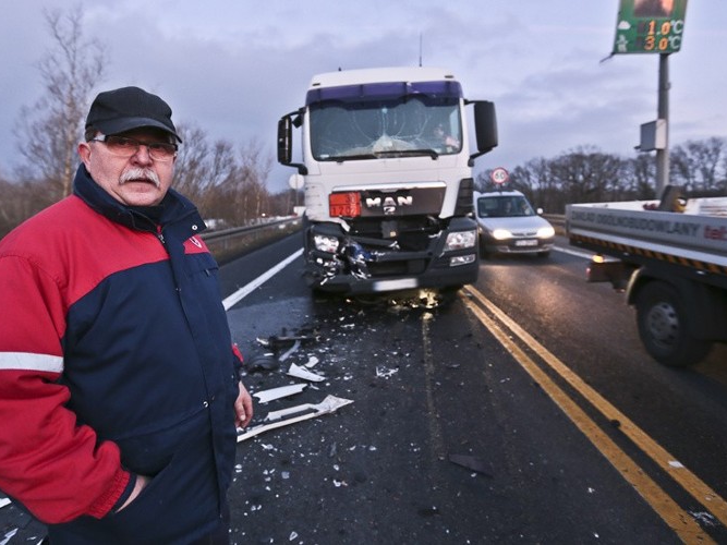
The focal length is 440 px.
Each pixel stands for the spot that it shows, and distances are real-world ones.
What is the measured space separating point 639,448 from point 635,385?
45.3 inches

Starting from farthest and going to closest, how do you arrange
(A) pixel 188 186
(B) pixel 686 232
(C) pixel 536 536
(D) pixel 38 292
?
(A) pixel 188 186
(B) pixel 686 232
(C) pixel 536 536
(D) pixel 38 292

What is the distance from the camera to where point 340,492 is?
8.47ft

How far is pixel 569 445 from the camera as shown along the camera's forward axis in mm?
3083

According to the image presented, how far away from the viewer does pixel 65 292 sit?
114 centimetres

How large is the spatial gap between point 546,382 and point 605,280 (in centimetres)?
216

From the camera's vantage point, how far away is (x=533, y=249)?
11.3m

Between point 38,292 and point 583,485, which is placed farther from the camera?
point 583,485

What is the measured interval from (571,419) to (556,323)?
2.75 meters

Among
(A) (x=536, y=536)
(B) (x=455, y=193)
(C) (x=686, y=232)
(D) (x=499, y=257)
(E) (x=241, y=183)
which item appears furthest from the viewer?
(E) (x=241, y=183)

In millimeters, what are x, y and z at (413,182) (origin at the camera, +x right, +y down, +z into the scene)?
(666, -1220, 6019)

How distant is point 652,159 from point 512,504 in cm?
7504

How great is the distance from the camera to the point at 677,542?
2253mm

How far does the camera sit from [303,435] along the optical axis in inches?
125

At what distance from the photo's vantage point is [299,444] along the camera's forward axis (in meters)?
3.07

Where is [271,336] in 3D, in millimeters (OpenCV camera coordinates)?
(-1152, 796, 5425)

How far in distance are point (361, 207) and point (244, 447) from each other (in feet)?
12.0

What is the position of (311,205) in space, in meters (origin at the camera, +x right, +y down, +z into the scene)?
(-0.75, -0.95, 6.17)

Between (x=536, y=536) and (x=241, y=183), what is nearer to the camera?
(x=536, y=536)

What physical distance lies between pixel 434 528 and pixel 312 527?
635 millimetres

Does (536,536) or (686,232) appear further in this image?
(686,232)

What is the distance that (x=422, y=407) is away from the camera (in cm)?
363

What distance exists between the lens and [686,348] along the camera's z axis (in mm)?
4185
